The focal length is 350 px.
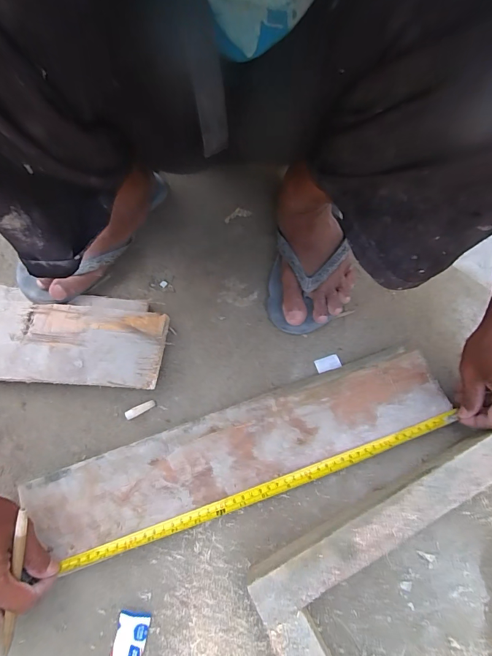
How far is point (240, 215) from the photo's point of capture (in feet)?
1.76

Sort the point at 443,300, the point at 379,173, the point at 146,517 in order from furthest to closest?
the point at 443,300 → the point at 146,517 → the point at 379,173

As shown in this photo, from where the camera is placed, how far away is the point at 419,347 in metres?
0.45

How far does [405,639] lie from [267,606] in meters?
0.16

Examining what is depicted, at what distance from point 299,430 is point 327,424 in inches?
1.36

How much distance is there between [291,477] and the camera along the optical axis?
0.39m

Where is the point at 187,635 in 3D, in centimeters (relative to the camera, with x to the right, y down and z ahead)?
(-5.9, 30.9, 35.6)

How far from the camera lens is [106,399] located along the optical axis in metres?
0.44

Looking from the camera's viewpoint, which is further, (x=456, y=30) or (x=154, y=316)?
(x=154, y=316)

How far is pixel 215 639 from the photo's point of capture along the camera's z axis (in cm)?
35.3

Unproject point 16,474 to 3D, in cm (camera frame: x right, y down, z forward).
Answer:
(-26.8, 17.2, 41.4)

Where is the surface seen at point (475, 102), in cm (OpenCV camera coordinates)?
(10.3, -10.1, 15.9)

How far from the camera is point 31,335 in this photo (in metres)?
0.44

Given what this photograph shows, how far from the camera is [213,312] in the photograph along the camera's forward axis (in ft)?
1.57

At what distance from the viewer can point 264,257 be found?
20.31 inches

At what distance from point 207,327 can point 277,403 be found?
0.14 metres

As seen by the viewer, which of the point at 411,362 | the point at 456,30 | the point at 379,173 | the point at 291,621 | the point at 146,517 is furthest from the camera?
the point at 411,362

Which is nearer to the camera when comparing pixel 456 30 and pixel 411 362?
pixel 456 30

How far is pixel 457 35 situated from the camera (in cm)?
14.8

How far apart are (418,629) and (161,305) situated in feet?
1.50

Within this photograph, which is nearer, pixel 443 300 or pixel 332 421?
pixel 332 421

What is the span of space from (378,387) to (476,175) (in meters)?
0.28

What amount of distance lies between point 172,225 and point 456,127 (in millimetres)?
414
